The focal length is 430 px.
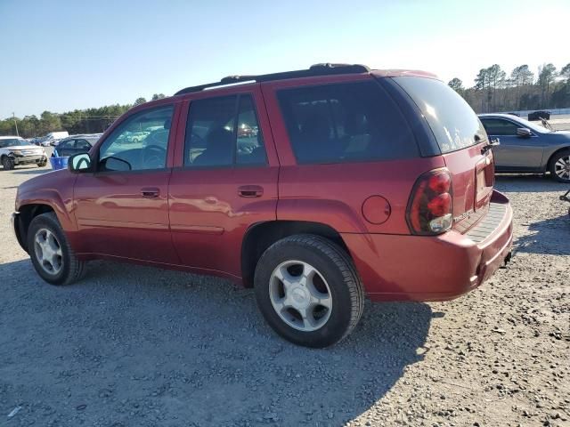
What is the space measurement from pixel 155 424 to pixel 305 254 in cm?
138

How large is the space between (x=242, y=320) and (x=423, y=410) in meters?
1.72

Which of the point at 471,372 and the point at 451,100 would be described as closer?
the point at 471,372

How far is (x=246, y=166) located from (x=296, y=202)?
55 cm

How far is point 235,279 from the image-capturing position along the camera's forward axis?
3523 millimetres

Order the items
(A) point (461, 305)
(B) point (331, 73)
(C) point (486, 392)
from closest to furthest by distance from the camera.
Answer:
(C) point (486, 392) → (B) point (331, 73) → (A) point (461, 305)

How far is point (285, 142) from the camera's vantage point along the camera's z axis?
3.12 metres

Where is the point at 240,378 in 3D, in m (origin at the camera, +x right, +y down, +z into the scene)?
(-0.30, 1.09, 2.86)

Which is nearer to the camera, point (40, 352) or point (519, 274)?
point (40, 352)

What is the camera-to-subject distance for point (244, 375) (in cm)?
289

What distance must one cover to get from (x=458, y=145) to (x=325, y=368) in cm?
177

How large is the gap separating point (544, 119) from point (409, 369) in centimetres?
1038

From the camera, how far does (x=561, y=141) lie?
922cm

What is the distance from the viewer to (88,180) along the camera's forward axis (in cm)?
430

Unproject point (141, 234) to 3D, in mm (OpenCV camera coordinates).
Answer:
(-1319, 192, 3965)

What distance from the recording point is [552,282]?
4059 millimetres

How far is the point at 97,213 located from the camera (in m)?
4.24

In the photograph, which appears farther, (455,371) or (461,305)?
(461,305)

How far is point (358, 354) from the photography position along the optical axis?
121 inches

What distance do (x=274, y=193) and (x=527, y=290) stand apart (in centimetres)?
257

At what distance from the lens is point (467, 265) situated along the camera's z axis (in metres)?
2.65

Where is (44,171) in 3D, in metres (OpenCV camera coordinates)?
(-12.02, -2.12, 21.66)

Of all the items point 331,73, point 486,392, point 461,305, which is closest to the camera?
point 486,392
